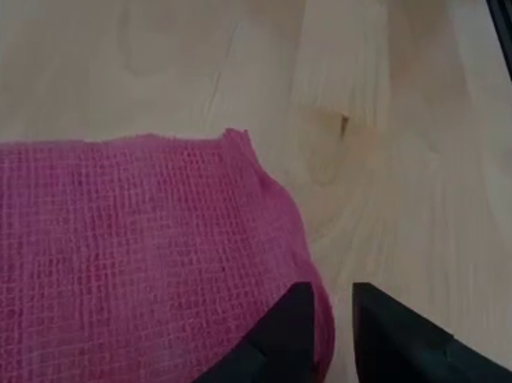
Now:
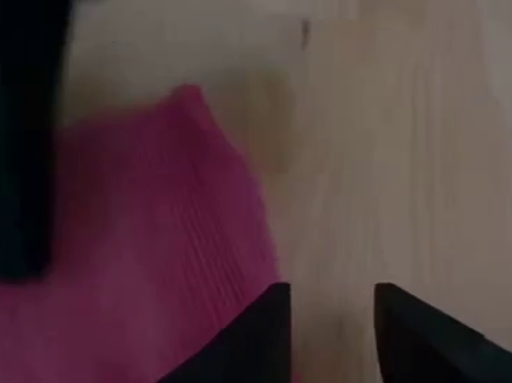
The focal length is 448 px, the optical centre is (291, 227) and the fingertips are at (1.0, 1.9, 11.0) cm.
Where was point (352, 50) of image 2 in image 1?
[380, 152]
